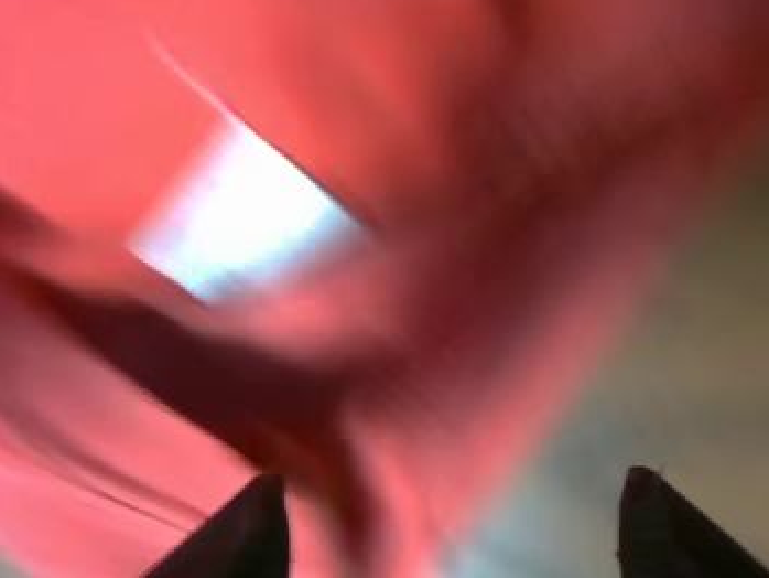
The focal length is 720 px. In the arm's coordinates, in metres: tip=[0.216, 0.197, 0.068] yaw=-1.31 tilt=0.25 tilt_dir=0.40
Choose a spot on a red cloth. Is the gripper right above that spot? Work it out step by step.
Red cloth: at (516, 47)
Spot straight below the gripper: (462, 356)
Gap right in the image: about 0.011 m
Gap up in the image: about 0.071 m
Image right, in the arm's axes = (cos(yaw), sin(yaw)) = (cos(-1.31), sin(-1.31)) = (0.258, -0.966)
Image up, in the arm's axes = (-sin(yaw), cos(yaw)) = (0.966, 0.258)
Move = gap right * image right + gap up * image up = 0.011 * (0.258, -0.966) + 0.071 * (0.966, 0.258) = (0.071, 0.008) m
New position = tip + move = (0.216, 0.197) + (0.071, 0.008) = (0.287, 0.205) m
Distance to move = sqrt(0.071^2 + 0.008^2) = 0.071 m
Lined up (within 0.02 m)? 0.071 >= 0.02, so no
